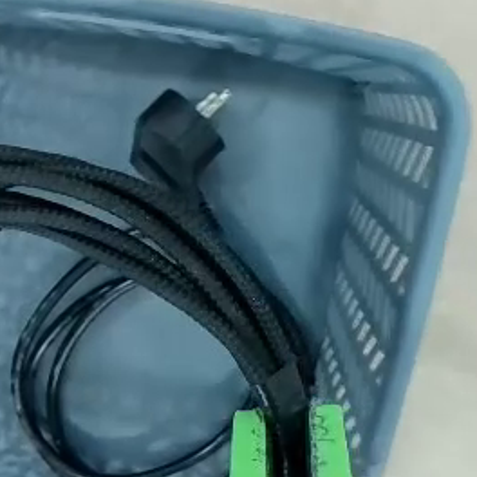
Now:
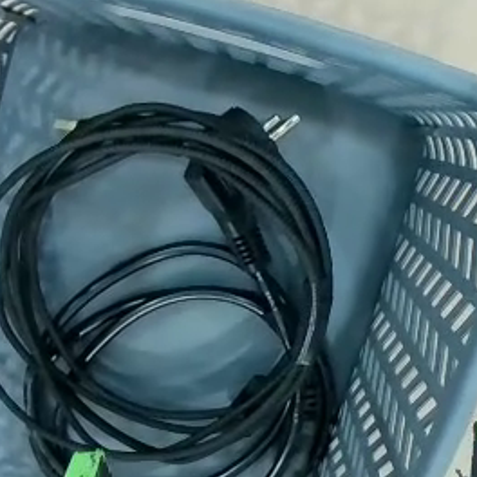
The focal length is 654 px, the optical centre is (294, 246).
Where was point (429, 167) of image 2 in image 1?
[368, 122]
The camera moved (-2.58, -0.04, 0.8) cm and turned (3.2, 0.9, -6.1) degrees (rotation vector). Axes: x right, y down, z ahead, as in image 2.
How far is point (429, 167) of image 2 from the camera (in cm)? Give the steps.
In image 1: (368, 122)
Lens distortion: small
Corrected for the turn = (368, 122) rotated by (-3.2, -0.9, 6.1) degrees = (368, 167)
Shift in x = 368 - 429 = -61 px
Pixels from centre = 368 - 294 = 74 px
Depth = (focal length * move right - pixels from centre * move ahead) / shift = (654 * (-2.58) - 74 * 0.8) / (-61) = (-1687.32 - 59.2) / (-61) = -1746.52 / (-61) = 28.6 cm
